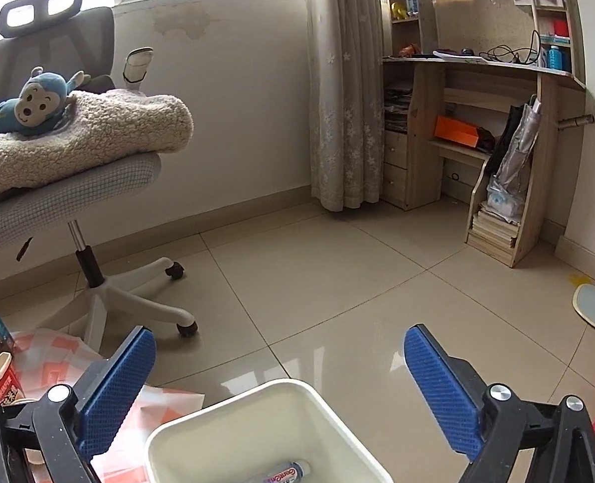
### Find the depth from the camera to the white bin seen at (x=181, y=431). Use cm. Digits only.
30

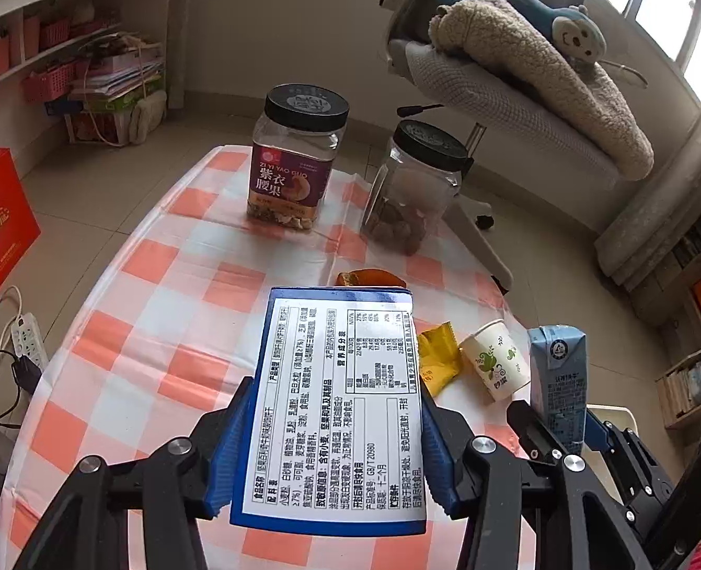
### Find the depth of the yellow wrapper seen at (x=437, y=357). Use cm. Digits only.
34

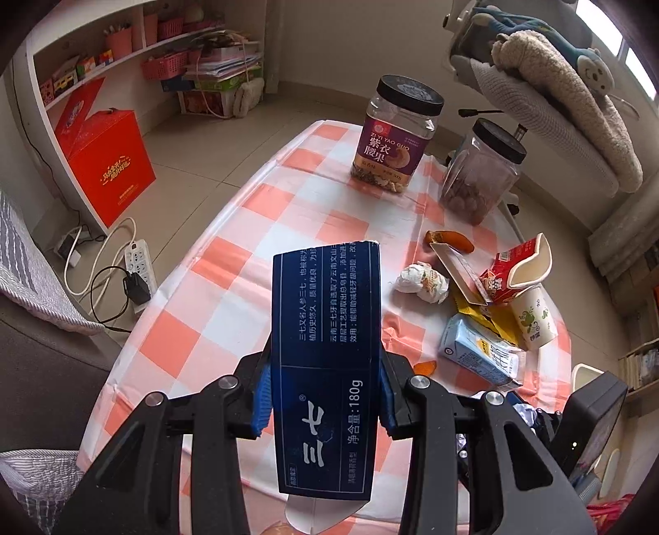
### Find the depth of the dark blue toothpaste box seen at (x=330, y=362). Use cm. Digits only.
9

